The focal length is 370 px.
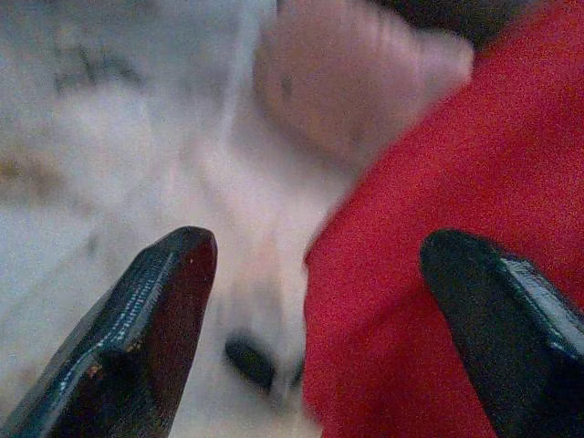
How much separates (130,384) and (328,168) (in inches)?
32.60

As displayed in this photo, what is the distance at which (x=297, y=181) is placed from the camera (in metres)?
0.830

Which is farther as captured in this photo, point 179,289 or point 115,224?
point 115,224

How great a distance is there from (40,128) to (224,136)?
1.215 ft

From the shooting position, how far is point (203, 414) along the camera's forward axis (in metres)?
0.612

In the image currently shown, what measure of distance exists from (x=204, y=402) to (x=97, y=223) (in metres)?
0.379

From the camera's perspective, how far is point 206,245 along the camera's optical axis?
3.61 inches

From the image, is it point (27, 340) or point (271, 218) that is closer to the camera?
point (27, 340)

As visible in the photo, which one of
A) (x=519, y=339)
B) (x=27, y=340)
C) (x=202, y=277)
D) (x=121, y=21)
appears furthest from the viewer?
(x=121, y=21)

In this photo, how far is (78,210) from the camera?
2.274ft

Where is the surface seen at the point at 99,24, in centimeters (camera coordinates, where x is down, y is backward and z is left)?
(-43.9, -83.3, 44.1)

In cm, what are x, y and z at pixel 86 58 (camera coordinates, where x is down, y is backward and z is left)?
(-34.8, -80.4, 45.4)

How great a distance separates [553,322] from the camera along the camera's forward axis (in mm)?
61

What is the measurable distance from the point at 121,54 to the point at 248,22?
32.1cm

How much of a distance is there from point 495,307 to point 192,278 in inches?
2.44

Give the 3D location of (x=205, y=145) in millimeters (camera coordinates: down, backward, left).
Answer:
(-156, -802, 191)

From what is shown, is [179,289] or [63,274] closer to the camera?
[179,289]

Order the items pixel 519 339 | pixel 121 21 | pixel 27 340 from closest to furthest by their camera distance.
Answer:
pixel 519 339
pixel 27 340
pixel 121 21

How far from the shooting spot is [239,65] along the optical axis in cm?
88.6

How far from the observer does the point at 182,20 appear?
88.4 centimetres

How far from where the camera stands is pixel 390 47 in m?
0.656

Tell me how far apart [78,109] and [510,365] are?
0.899 metres

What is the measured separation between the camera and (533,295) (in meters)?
0.065
